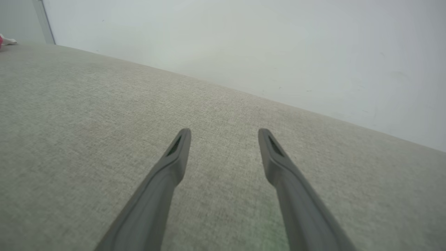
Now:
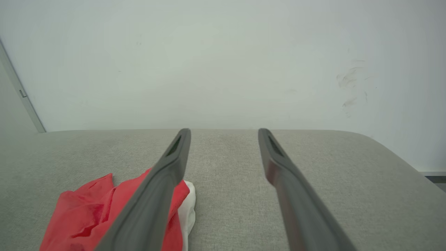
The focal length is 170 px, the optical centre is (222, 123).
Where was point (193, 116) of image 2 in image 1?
[232, 74]
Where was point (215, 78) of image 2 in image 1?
[286, 21]
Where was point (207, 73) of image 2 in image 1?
[275, 9]
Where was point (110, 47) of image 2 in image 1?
out of view
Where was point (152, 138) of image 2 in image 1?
[162, 79]
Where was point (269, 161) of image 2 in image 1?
on the gripper
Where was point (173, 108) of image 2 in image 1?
[209, 55]
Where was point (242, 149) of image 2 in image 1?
[331, 150]
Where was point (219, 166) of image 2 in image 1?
hidden
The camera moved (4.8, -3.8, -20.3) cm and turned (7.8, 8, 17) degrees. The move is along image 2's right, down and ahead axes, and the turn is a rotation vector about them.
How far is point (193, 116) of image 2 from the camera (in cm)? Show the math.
Match in image 1: (232, 74)
Lens distortion: small
With the camera's turn undone = (232, 74) rotated by (-7.8, -8, -17) degrees = (197, 100)
Parallax in y = 100 − 116 = -16 px
Pixels from centre = 100 − 123 = -23 px
Depth = (focal length × move down − pixels from centre × move ahead) ÷ parallax = (170 × (-3.8) − (-23) × (-20.3)) ÷ (-16) = (-646 − 466.9) ÷ (-16) = -1112.9 ÷ (-16) = 69.6 cm
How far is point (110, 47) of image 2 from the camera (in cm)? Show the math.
Match in image 1: out of view, so can't triangulate
Estimated depth ≈ 63.4 cm
